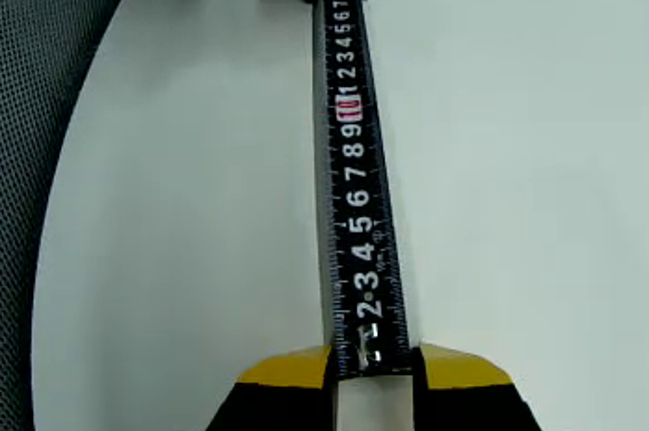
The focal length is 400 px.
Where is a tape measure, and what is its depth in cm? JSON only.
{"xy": [361, 274], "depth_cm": 12.8}
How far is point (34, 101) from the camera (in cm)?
17.4
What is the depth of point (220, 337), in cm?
12.8
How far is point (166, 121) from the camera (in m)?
0.174
